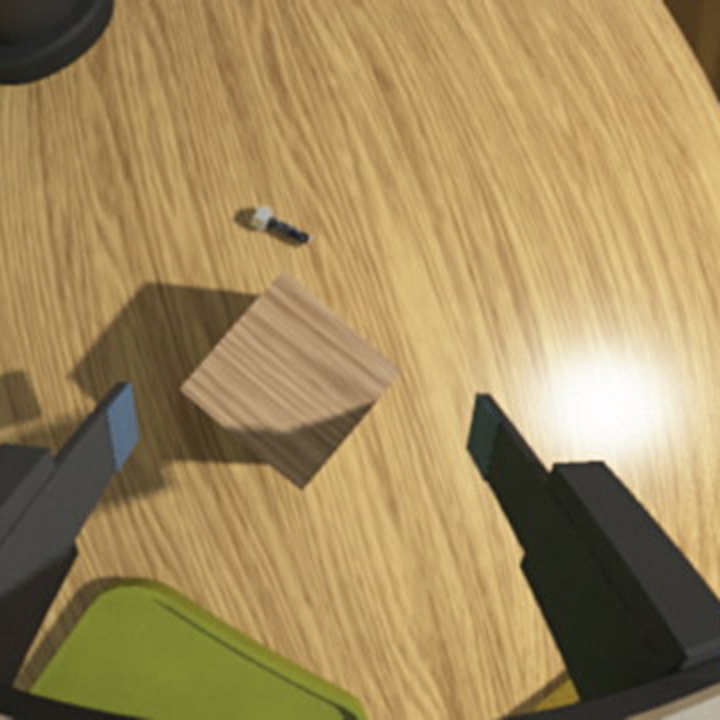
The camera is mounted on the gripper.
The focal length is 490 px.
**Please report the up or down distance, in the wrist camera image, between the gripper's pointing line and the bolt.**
up by 5.2 centimetres

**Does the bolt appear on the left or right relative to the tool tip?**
left

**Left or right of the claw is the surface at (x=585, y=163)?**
right

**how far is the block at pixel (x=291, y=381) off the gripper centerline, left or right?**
left by 0.4 centimetres

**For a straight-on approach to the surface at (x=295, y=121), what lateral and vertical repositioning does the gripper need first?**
left by 0.5 centimetres, then up by 10.1 centimetres

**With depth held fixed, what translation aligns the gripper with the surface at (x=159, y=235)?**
left by 6.5 centimetres, then up by 5.0 centimetres

